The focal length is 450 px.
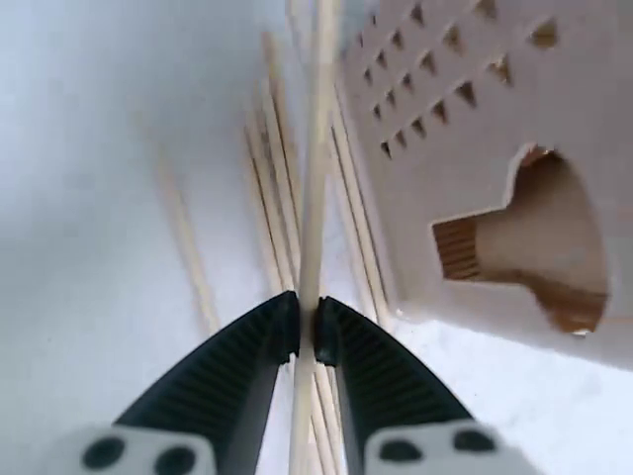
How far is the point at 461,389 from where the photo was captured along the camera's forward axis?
0.249 meters

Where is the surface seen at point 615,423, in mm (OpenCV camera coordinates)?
(187, 117, 274)

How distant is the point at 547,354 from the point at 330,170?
0.549 feet

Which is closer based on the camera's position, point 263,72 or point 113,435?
point 113,435

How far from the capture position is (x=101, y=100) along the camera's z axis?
215 millimetres

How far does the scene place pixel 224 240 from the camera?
0.735ft

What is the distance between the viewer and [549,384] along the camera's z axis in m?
0.264

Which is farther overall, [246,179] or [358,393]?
[246,179]

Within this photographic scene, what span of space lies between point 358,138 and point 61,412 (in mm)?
191

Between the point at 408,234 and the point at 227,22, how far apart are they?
144mm

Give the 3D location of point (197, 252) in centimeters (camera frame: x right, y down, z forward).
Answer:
(-5.6, 1.0, 22.0)

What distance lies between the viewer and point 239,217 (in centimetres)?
22.7

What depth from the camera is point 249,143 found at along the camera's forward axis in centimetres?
23.2

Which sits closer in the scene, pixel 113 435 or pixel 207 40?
pixel 113 435

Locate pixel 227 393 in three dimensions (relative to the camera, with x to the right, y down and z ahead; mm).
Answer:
(-17, 34, 94)

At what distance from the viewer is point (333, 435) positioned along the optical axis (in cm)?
22.8

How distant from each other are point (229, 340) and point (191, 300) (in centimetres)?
11.1

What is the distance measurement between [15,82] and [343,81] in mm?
156

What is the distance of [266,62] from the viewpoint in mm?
238

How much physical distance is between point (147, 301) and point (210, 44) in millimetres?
133

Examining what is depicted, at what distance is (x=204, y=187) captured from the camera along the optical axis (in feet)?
0.735
